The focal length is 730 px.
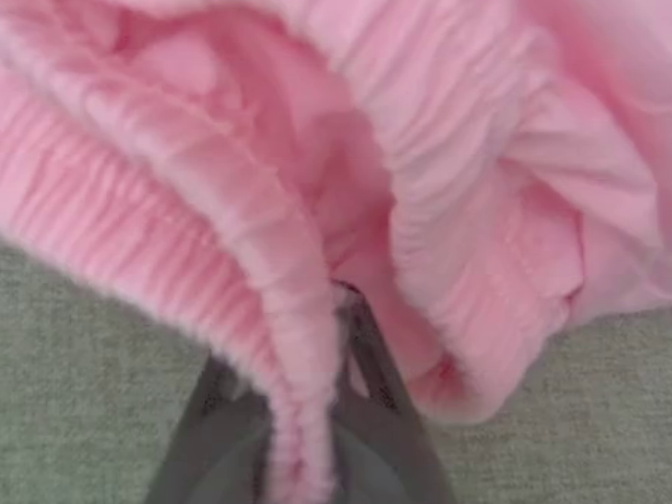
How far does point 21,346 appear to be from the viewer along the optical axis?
111mm

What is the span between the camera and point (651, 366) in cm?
14.5

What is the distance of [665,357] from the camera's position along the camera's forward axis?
14.7 cm

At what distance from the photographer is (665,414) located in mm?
142

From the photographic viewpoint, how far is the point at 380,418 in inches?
3.03

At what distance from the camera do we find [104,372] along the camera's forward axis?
114 millimetres

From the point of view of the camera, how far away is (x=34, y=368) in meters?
0.11
